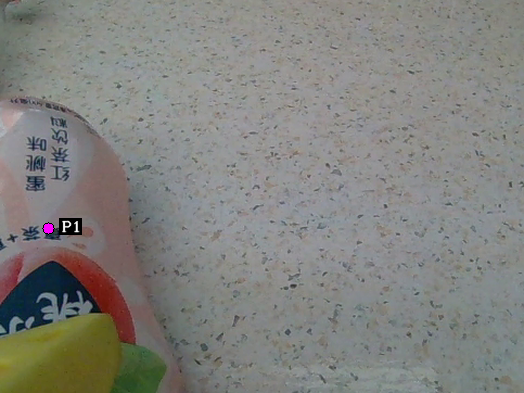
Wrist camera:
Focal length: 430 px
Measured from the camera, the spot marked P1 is 13 cm away.
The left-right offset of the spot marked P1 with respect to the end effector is 8 cm left.
